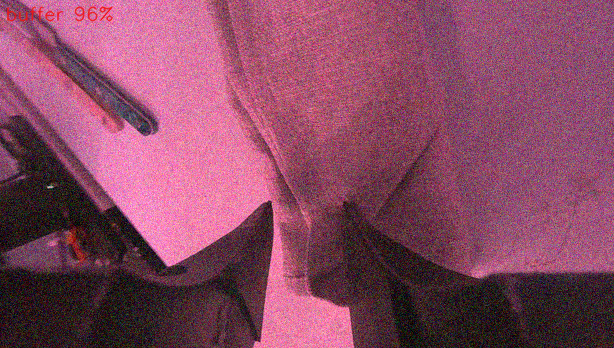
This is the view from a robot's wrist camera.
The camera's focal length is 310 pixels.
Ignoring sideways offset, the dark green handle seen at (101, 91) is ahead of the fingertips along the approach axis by 4.3 inches.
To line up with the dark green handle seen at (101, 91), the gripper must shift left.
